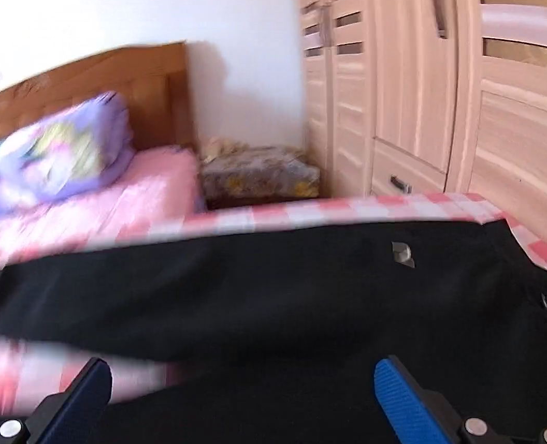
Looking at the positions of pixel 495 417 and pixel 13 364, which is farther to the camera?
pixel 13 364

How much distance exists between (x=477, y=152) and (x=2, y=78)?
7.281 ft

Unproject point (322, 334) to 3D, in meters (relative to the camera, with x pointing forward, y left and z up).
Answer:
(0.263, -0.044, -0.096)

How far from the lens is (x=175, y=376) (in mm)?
239

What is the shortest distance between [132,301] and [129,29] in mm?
1650

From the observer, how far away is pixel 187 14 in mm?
1399

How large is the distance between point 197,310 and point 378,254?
22.9cm

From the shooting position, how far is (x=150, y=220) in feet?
2.575

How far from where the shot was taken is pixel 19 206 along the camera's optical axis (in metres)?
0.936

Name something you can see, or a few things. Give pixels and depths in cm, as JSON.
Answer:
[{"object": "pink checked bed", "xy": [349, 208], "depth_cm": 53.1}, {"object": "purple floral pillow", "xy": [59, 159], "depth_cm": 93.4}, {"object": "tall wooden wardrobe", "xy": [479, 86], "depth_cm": 54.3}, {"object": "patterned nightstand", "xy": [256, 177], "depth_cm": 146.7}, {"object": "wooden headboard", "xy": [80, 86], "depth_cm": 132.4}]

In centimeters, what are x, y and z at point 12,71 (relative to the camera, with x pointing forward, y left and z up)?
(124.3, 144.6, 96.9)

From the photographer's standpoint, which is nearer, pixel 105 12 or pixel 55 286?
pixel 55 286

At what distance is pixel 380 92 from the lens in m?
0.949

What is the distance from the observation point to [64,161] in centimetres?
93.8

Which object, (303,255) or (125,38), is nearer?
(303,255)

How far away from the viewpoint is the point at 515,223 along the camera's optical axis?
19.38 inches

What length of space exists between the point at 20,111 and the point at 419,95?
6.023 feet

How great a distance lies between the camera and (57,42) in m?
1.265
